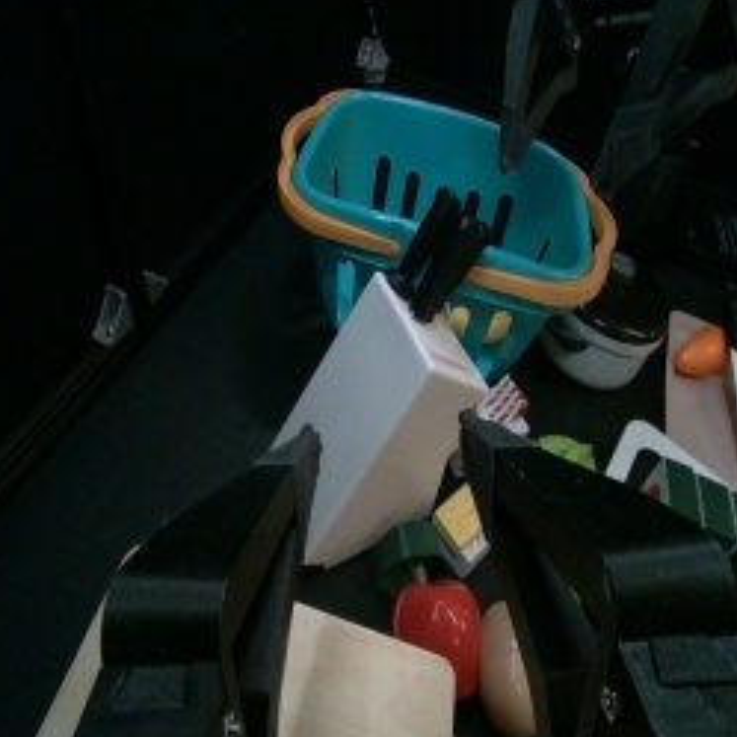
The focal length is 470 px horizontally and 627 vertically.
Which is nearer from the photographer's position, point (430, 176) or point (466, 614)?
point (466, 614)

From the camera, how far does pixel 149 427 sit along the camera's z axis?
355 mm

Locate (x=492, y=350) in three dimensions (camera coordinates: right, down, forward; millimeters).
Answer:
(107, -11, 400)

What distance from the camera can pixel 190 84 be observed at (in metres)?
0.395

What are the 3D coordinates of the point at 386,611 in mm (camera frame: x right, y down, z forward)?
(12, 121, 309)

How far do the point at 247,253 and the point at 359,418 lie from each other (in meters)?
0.263

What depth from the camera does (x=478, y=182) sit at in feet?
1.513

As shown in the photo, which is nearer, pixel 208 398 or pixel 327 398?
pixel 327 398

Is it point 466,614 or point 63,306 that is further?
point 63,306

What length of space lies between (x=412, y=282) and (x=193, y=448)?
19.4cm

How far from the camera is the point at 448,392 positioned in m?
0.268

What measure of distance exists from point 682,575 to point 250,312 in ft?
1.333

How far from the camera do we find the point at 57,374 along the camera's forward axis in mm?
341

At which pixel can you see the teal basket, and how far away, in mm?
[460, 179], 464 mm

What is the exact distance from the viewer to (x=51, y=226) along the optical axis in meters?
0.307

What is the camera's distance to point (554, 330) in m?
0.438

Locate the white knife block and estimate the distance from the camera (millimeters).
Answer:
(386, 415), 267 millimeters

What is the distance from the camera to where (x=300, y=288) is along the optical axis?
1.534 ft

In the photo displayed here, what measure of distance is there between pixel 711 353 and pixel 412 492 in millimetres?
371
